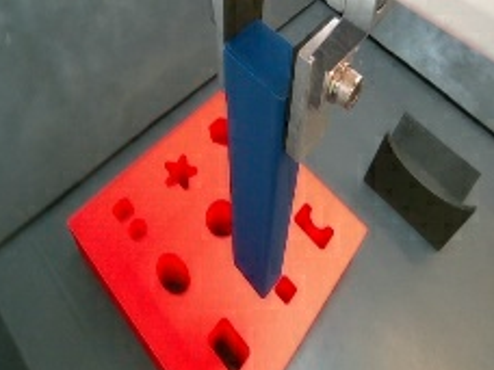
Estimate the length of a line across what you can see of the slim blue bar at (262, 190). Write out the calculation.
True size ≈ 13.9 cm
Opposite edges: (256, 22), (266, 292)
Size in pixels = √((266 - 256)² + (292 - 22)²) = 270 px
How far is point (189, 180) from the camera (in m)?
0.381
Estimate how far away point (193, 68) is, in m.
0.505
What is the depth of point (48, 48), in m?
0.385
